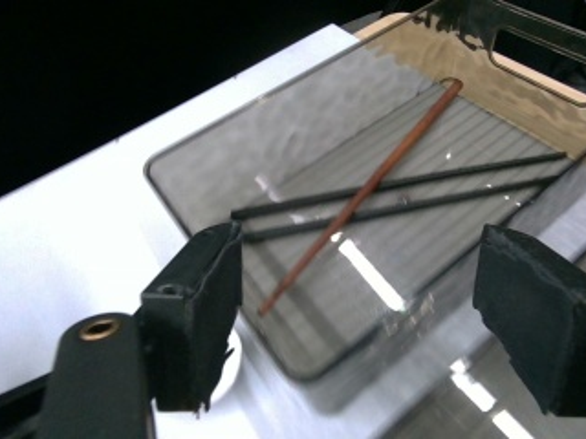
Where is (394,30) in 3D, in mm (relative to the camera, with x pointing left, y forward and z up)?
(-71, 271, 132)

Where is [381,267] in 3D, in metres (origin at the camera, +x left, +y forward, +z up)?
(-0.056, 0.245, -0.030)

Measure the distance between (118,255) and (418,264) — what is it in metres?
0.207

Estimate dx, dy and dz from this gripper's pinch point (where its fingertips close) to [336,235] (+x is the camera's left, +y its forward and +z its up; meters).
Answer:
(-0.012, 0.153, -0.004)

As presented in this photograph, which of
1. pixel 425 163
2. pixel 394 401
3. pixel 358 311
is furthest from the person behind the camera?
pixel 425 163

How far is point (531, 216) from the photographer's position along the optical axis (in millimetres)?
185

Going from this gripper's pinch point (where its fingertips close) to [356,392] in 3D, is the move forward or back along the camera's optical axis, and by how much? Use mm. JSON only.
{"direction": "forward", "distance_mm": 95}

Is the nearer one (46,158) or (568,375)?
(568,375)

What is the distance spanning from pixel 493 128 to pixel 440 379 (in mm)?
195

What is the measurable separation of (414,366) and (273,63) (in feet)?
1.029

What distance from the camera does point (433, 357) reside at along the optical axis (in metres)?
0.209

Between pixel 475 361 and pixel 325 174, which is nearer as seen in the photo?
pixel 475 361

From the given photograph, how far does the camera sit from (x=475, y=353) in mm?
205

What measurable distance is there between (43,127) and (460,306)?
1.377 ft

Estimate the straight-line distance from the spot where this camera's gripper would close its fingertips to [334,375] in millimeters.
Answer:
64

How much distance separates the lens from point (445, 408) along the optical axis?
193mm

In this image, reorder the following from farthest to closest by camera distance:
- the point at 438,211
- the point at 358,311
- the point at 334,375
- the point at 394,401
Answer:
the point at 438,211, the point at 358,311, the point at 394,401, the point at 334,375

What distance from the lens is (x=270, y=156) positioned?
0.281 metres

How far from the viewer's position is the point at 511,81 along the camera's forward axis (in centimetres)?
29.0

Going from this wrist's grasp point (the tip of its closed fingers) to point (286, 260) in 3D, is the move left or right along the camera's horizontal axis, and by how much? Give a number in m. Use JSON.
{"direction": "left", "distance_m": 0.020}

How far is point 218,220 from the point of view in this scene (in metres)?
0.290

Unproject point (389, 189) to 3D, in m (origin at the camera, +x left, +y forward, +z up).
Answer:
(-0.068, 0.278, 0.021)

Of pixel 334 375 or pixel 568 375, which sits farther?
pixel 334 375

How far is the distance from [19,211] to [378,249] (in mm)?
287

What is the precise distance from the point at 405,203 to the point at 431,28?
13.8 cm

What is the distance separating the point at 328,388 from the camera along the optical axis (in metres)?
0.161

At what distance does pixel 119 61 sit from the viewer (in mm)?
423
